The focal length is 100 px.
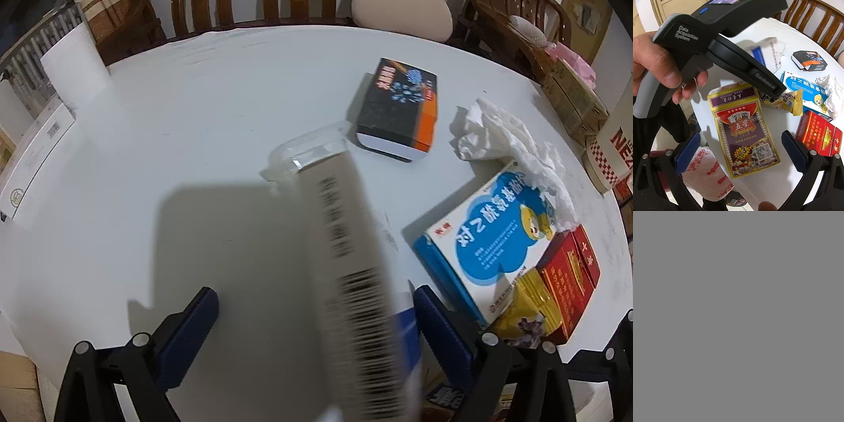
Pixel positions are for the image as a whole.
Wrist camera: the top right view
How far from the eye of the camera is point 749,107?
0.385 ft

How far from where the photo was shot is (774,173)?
105mm

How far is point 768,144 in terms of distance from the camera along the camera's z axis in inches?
4.05

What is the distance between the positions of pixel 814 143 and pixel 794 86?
9.1 centimetres

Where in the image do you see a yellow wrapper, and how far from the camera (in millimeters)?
[788, 101], 107 millimeters

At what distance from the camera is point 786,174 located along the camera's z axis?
0.10 metres

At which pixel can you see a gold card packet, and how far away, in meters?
(743, 128), 0.113 meters

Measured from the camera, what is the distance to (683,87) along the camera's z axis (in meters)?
0.11

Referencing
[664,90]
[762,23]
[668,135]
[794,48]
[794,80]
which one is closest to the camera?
[664,90]

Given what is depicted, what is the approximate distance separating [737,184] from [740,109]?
0.337ft

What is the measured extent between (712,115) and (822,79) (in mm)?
222

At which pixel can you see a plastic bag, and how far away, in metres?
[707,175], 0.484 metres

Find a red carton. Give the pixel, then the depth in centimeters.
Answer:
[819,134], 10.0 centimeters

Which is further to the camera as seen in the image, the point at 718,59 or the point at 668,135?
the point at 668,135

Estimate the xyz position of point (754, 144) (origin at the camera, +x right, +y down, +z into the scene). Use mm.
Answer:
(18, 44, 105)

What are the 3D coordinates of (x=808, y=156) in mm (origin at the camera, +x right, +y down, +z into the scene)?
(58, 42, 60)

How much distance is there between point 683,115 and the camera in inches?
17.48

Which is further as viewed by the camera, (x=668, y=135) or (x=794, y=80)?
(x=668, y=135)

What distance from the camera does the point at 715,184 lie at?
1.457 ft

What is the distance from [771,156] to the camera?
0.317ft

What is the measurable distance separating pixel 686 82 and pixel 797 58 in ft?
0.71
